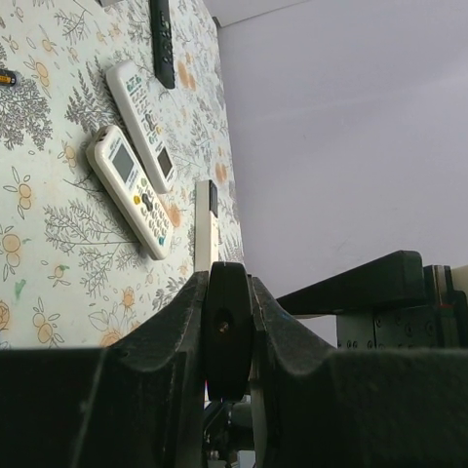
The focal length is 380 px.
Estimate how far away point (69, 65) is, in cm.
30.5
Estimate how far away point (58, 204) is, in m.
0.27
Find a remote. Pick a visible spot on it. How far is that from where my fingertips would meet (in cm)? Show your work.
Where the fingertips would meet: pixel (228, 283), depth ≈ 14.9 cm
Remote: pixel (113, 160), depth ≈ 30.9 cm
Forward = object depth - fingertip depth = 30.9 - 14.9 = 16.0 cm
Right of the fingertips ≈ -9.5 cm
Down from the fingertips ≈ -8.0 cm
Straight-line distance = √(forward² + right² + down²) = √(16.0² + (-9.5)² + (-8.0)²) = 20.3 cm
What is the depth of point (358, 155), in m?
0.78
